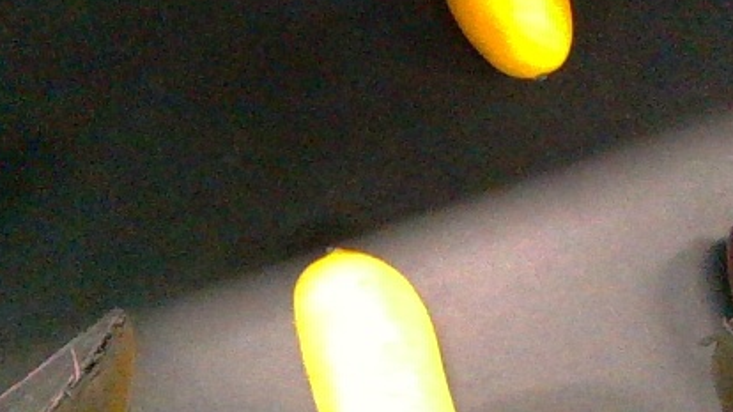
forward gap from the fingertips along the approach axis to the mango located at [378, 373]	5.5 inches
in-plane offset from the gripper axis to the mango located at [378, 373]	left by 0.1 inches, down by 5.8 inches
